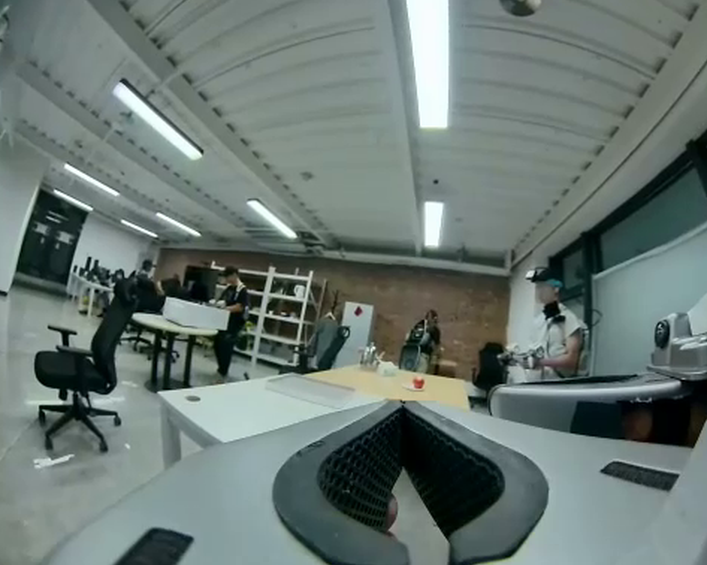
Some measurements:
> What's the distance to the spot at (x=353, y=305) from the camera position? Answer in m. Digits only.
4.02
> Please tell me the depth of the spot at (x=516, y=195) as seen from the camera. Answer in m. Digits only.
2.13
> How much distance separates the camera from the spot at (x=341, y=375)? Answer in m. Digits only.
1.50
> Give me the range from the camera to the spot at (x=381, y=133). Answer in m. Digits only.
1.91
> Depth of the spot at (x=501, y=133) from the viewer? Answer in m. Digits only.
1.47
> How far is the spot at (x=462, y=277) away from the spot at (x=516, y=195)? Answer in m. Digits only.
2.19
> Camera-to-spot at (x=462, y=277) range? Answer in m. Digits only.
4.08
